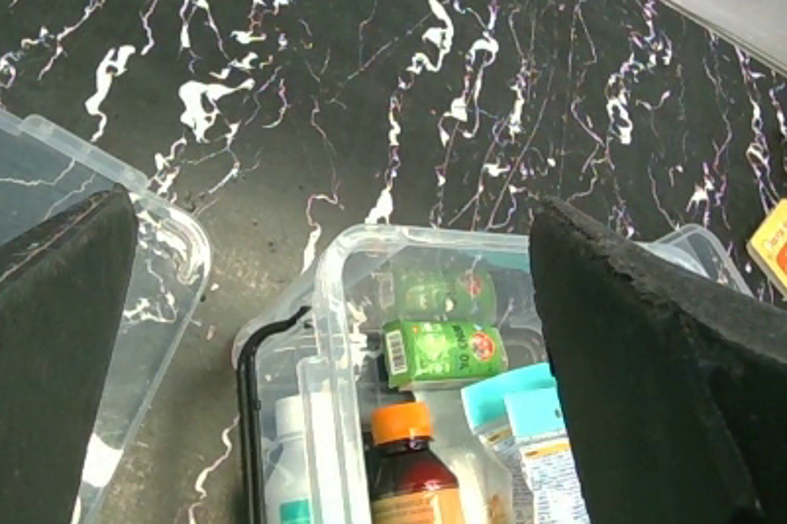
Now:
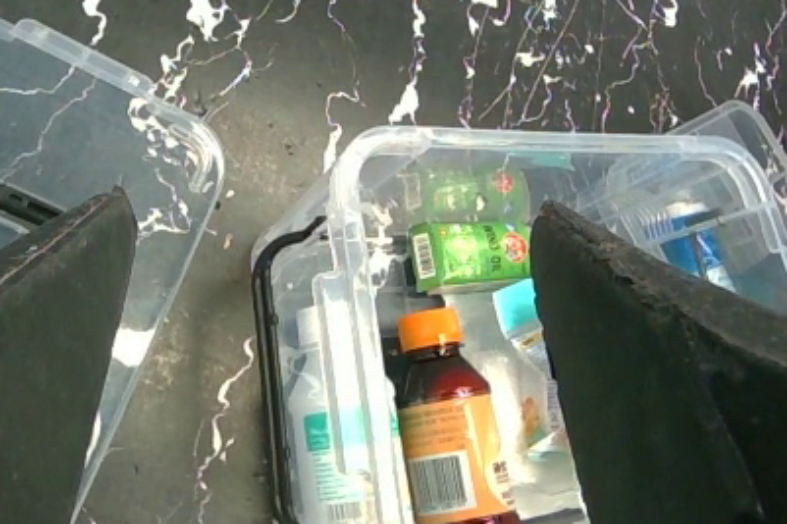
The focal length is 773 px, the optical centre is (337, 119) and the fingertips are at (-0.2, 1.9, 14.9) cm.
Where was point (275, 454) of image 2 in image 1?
out of view
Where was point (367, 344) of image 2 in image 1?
[348, 431]
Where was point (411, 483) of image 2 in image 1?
out of view
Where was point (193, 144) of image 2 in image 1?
[182, 237]
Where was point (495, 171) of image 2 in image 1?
[464, 273]
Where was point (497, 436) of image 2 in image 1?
out of view
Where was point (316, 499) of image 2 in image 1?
out of view
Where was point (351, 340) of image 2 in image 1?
[333, 426]
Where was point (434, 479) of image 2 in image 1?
out of view
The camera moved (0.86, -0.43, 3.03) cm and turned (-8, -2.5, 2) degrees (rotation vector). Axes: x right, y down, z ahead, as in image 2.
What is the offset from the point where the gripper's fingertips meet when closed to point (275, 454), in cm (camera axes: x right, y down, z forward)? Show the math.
Match in image 1: out of view, so can't triangulate
Estimated depth ≈ 27.8 cm
Right of the camera ≈ -2.2 cm
Down from the camera ≈ 12.2 cm
Offset = (right, down, depth) - fingertips = (-2.2, 12.2, 27.8) - (-0.2, 1.9, 14.9) = (-2.0, 10.3, 12.9) cm
Between the fingers? no
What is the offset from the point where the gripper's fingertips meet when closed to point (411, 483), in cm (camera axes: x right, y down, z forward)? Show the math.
Match in image 1: out of view, so can't triangulate
Estimated depth ≈ 32.8 cm
Right of the camera ≈ 3.2 cm
Down from the camera ≈ 15.6 cm
Offset = (right, down, depth) - fingertips = (3.2, 15.6, 32.8) - (-0.2, 1.9, 14.9) = (3.4, 13.7, 17.9) cm
Between the fingers? no
